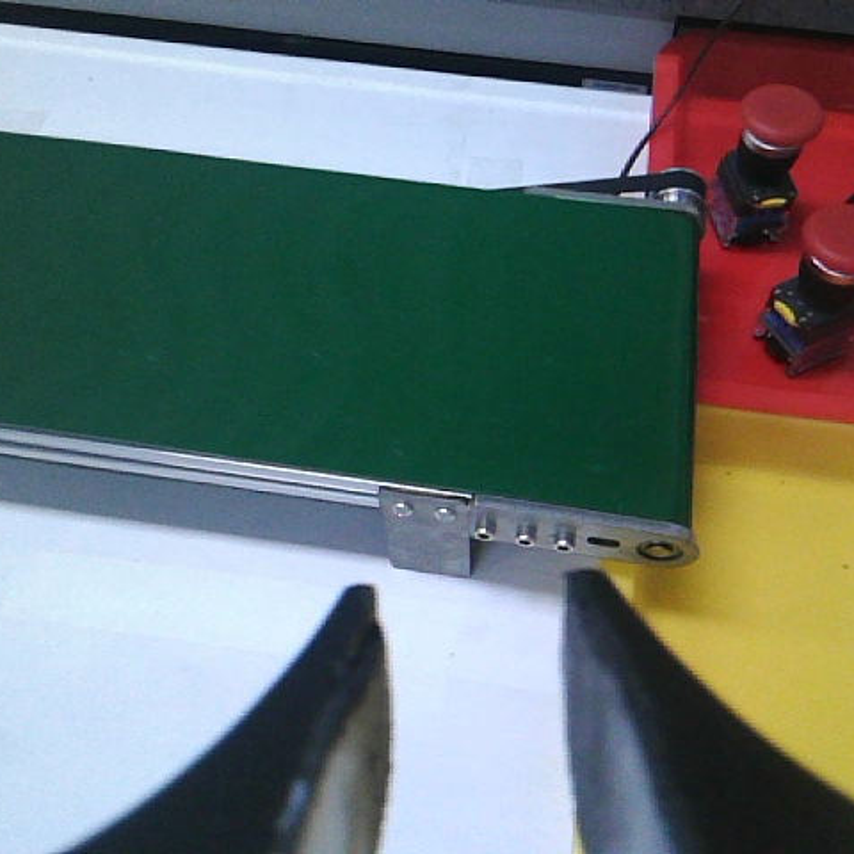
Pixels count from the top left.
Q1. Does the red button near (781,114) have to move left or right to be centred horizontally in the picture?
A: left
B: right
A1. A

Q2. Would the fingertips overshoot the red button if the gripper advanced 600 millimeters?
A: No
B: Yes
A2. B

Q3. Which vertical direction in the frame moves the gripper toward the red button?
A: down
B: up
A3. B

